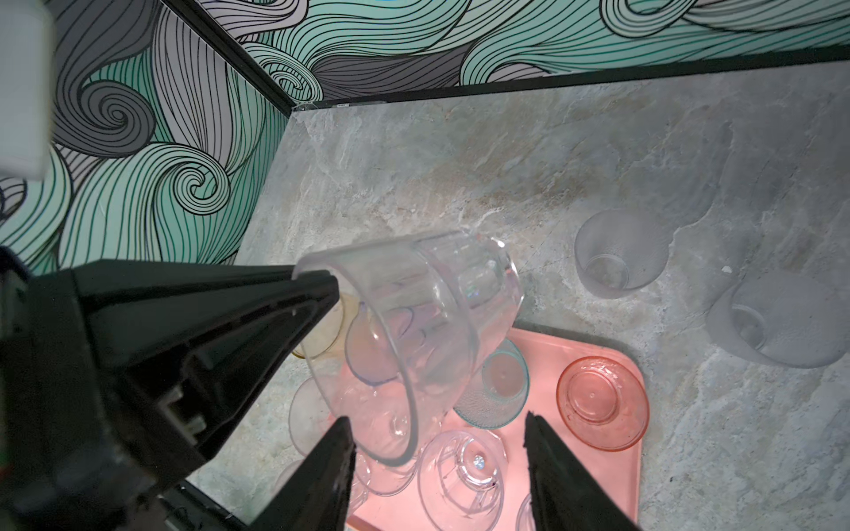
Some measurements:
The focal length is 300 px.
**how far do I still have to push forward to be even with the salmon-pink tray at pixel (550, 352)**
about 215 mm

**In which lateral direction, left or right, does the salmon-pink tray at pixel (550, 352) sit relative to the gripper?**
right

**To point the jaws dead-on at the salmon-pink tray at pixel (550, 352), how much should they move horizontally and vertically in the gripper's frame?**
right 140 mm, then down 164 mm

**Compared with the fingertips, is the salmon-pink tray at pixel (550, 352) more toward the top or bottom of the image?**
top

